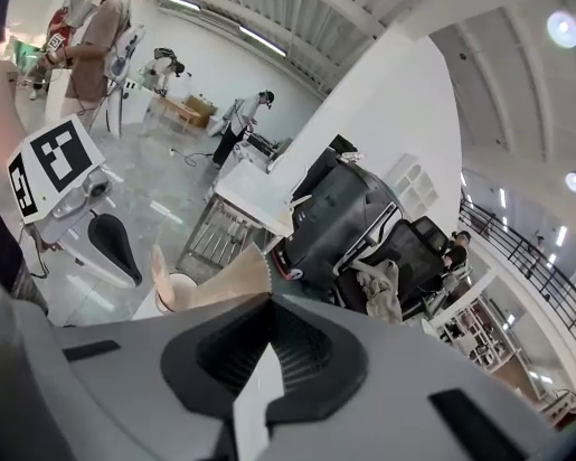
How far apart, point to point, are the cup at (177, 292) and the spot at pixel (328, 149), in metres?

1.810 m.

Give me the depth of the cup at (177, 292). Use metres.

0.266 m.

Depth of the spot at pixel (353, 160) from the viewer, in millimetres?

1260 mm.

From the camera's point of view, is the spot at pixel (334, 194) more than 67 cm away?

Yes.

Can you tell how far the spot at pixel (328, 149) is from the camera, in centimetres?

165.6 cm.

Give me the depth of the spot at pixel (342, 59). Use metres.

2.093 m.

